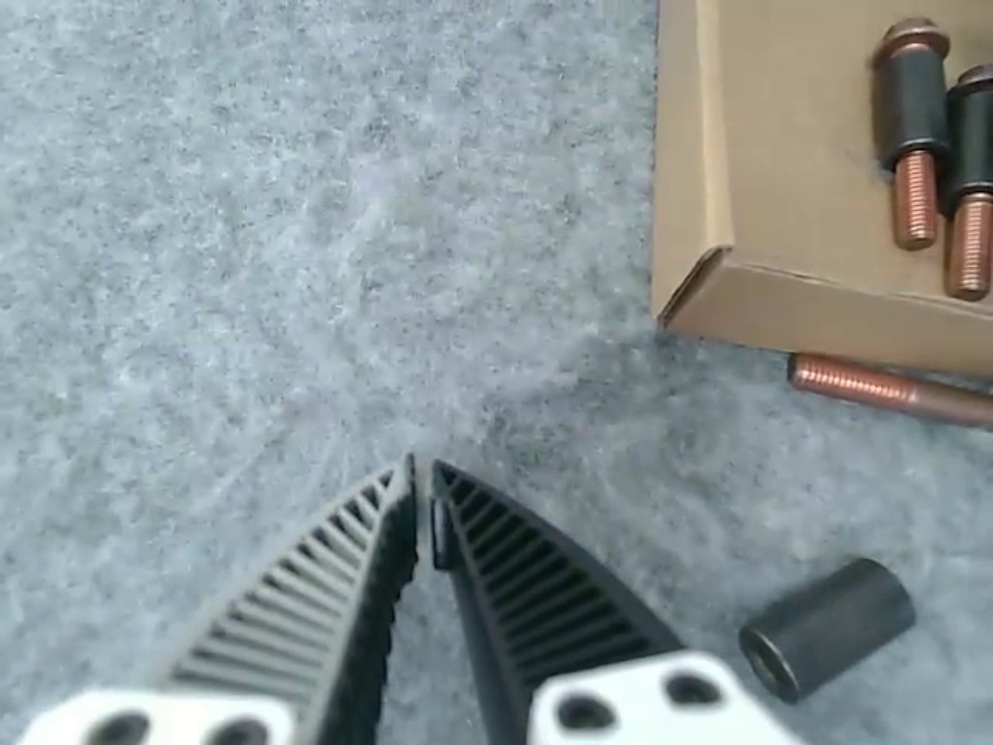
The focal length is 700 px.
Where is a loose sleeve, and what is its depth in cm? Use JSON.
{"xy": [824, 627], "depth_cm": 14.4}
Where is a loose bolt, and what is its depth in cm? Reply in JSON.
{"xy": [878, 388], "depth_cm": 17.2}
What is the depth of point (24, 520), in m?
0.153
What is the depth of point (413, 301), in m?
0.178
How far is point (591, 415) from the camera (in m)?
0.170
